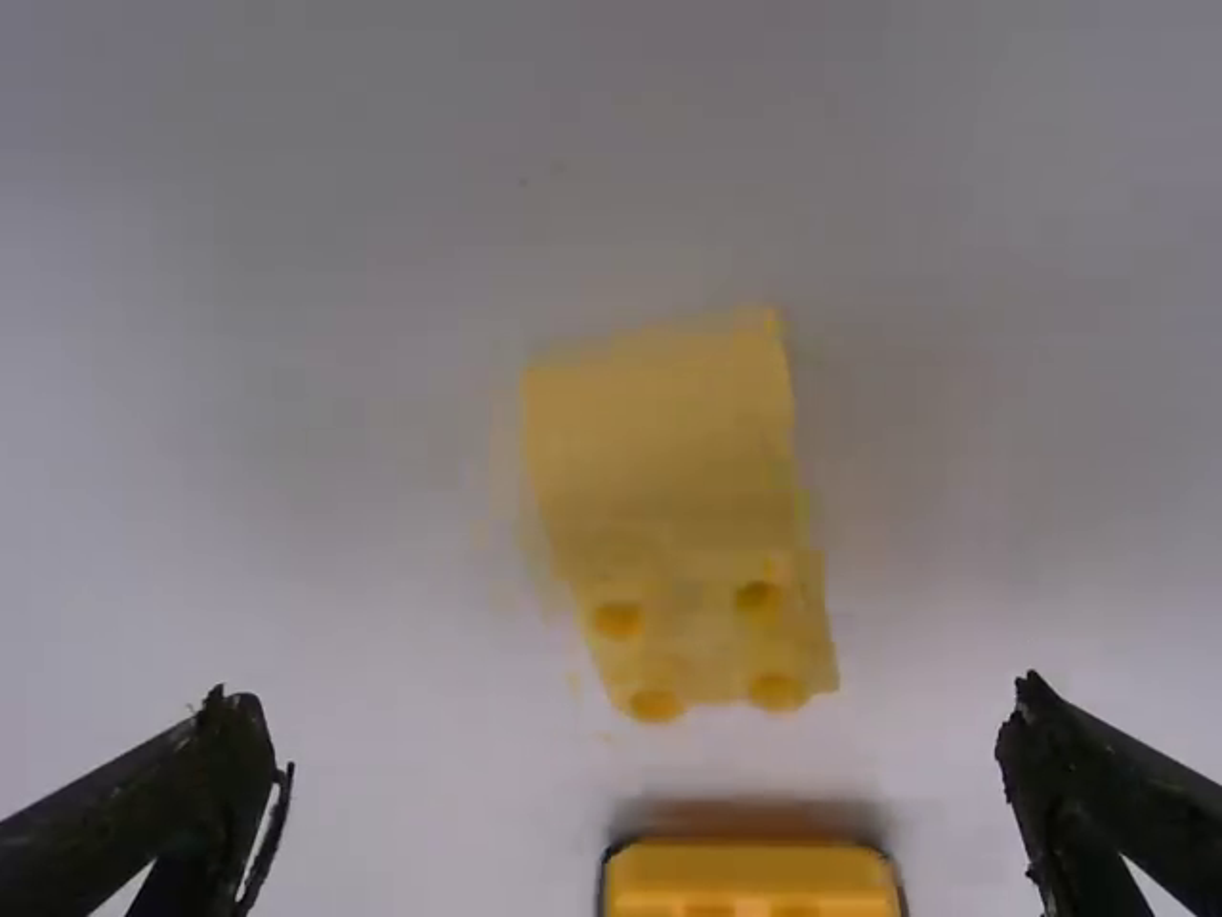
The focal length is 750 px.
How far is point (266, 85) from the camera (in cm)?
7.7
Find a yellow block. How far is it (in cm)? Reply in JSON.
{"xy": [655, 877], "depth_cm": 13.8}
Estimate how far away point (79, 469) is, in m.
0.110
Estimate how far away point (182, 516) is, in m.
0.114
